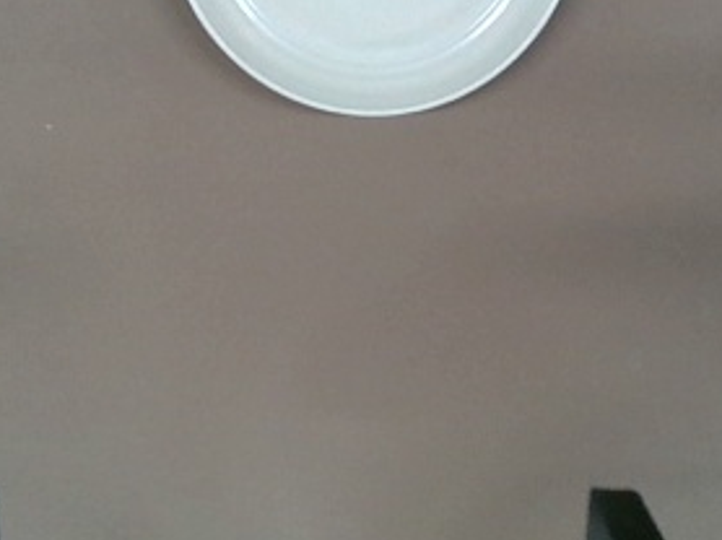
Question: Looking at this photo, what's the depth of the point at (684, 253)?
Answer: 559 millimetres

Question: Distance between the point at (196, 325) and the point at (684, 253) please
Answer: 277 millimetres

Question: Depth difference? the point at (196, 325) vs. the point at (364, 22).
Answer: 78 millimetres

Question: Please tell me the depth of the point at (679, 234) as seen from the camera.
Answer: 555 millimetres

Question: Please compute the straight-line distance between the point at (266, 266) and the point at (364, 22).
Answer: 149 millimetres

